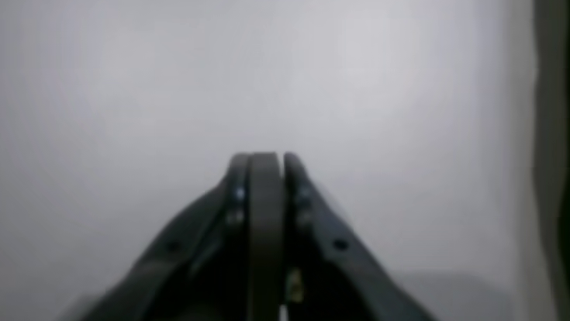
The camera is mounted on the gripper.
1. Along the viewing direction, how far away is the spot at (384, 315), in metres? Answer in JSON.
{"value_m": 0.06}
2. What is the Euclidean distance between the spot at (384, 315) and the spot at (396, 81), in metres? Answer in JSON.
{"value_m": 0.08}
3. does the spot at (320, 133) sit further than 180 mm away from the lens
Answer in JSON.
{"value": false}
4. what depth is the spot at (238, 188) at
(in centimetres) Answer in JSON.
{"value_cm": 10}
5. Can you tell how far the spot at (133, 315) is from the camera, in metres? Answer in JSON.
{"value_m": 0.06}
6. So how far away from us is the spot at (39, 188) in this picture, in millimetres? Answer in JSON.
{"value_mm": 126}
